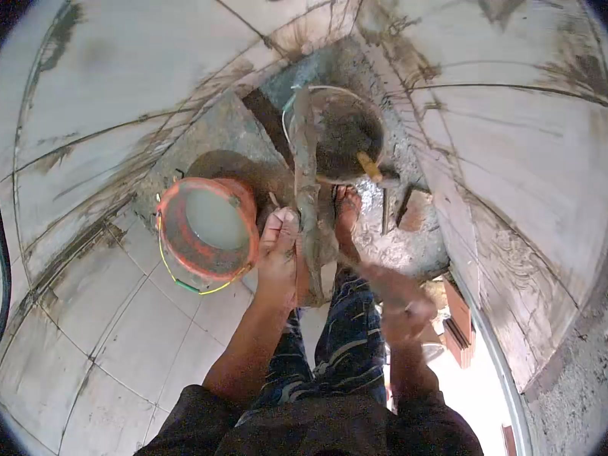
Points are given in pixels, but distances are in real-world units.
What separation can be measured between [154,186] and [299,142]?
628 millimetres

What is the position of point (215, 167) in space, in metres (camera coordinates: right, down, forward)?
(-0.263, -0.179, 0.646)

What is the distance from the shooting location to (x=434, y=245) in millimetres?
975

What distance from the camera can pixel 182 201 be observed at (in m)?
0.60

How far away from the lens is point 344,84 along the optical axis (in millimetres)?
715

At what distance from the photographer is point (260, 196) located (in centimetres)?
65.6

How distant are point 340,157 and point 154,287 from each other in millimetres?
809

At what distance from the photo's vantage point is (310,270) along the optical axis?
0.29 metres

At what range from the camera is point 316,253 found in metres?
0.29

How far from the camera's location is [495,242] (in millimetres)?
391

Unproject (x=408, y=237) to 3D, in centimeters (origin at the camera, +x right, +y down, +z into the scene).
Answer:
(47.7, 4.5, 99.7)

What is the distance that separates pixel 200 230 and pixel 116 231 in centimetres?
42.9

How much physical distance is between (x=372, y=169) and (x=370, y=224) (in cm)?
42.0

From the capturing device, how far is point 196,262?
2.096 feet

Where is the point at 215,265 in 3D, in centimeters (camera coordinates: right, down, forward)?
(-25.8, 11.0, 64.1)

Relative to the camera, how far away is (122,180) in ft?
1.67

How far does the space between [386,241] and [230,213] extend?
716mm
